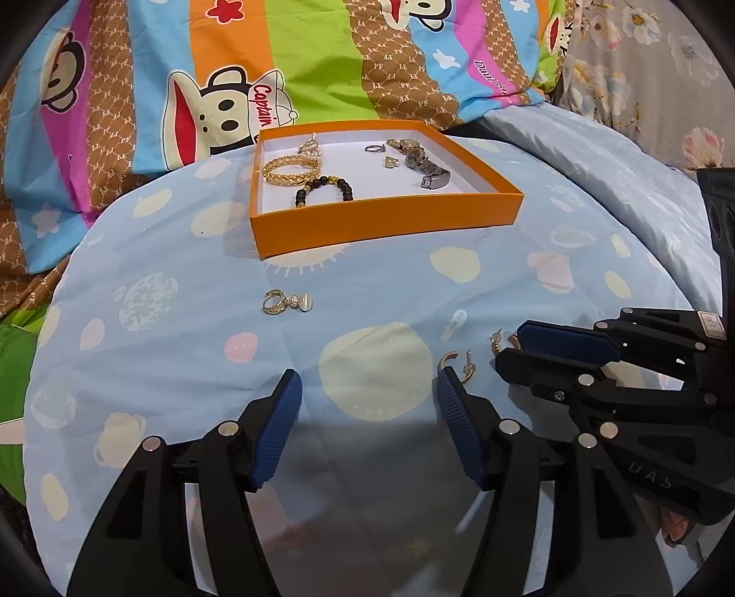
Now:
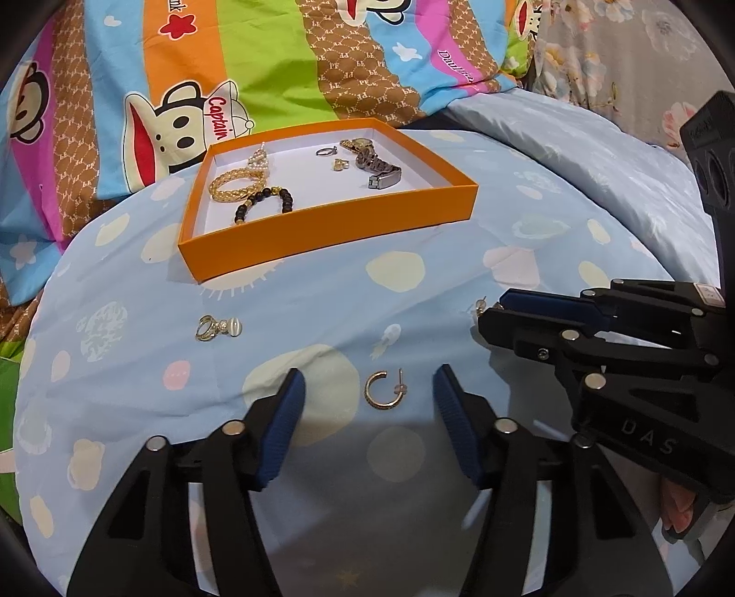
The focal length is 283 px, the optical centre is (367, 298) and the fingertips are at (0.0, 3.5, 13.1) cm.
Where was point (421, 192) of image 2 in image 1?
[472, 196]
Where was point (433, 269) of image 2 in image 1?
[487, 266]
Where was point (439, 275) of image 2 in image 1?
[493, 272]
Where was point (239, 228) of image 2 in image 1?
[306, 209]
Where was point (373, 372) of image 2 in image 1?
[445, 352]
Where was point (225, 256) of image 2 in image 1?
[292, 235]
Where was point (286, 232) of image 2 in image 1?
[351, 219]
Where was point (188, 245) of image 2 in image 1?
[258, 219]
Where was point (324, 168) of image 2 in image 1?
[375, 164]
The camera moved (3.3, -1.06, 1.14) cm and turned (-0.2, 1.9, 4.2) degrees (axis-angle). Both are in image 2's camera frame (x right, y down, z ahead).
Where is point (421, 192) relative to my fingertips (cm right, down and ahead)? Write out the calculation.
In image 1: (472, 196)
Lens distortion: too large to triangulate
Depth ≈ 17.4 cm
Right of the camera ≈ 3.5 cm
Down from the camera ≈ -6.9 cm
Offset = (right, down, depth) - fingertips = (3.5, -6.9, 17.4) - (0.0, 3.5, 13.1) = (3.5, -10.4, 4.3) cm
Between the fingers? no
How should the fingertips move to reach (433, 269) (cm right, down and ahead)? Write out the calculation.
In image 1: (487, 266)
Lens distortion: too large to triangulate
Depth ≈ 16.9 cm
Right of the camera = (x - centre x) · depth / focal length = (433 - 367) · 16.9 / 283 = 3.9 cm
Down from the camera = (y - centre y) · depth / focal length = (269 - 298) · 16.9 / 283 = -1.7 cm
Offset = (right, down, depth) - fingertips = (3.9, -1.7, 16.9) - (0.0, 3.5, 13.1) = (3.9, -5.2, 3.8) cm
Between the fingers? no
